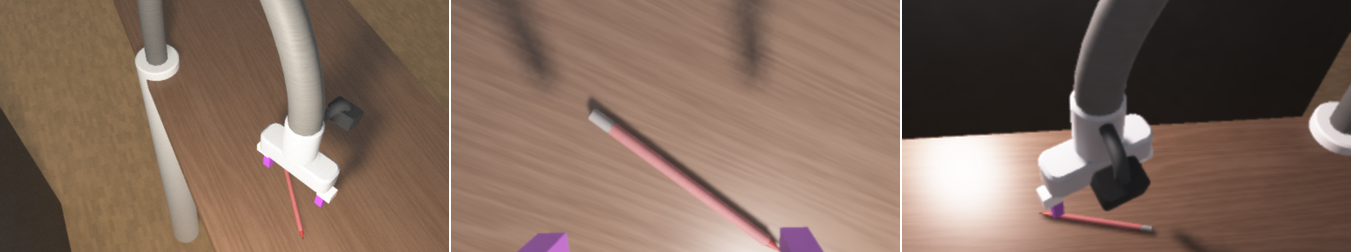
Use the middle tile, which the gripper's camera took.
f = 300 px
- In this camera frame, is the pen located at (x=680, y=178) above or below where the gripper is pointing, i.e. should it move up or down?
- Up
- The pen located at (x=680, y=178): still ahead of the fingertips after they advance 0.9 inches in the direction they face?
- Yes
